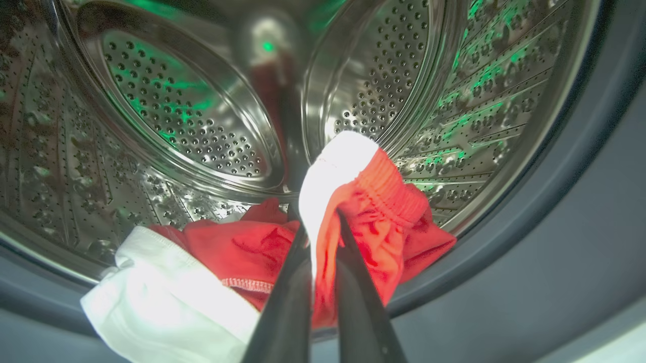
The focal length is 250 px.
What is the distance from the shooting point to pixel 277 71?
0.35 m

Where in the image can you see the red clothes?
(383,217)

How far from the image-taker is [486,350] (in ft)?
0.38

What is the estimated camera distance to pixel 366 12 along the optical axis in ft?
0.98

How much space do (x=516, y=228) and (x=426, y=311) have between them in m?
0.07

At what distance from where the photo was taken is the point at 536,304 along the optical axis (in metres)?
0.10

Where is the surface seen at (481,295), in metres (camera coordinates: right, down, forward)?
(0.081, 0.051, 0.125)

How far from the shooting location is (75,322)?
0.13 m

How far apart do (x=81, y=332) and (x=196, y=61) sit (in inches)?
13.86

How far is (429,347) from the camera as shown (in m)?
0.14

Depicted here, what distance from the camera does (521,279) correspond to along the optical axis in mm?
110

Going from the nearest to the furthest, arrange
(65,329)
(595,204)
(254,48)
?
(595,204) < (65,329) < (254,48)

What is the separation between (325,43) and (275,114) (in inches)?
4.84

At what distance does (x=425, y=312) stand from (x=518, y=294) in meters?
0.05

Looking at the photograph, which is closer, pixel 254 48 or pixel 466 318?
pixel 466 318

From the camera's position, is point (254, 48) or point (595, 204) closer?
point (595, 204)

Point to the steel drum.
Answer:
[176,111]

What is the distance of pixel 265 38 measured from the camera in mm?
324

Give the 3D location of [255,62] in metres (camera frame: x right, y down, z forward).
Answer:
(-0.098, -0.190, 0.343)
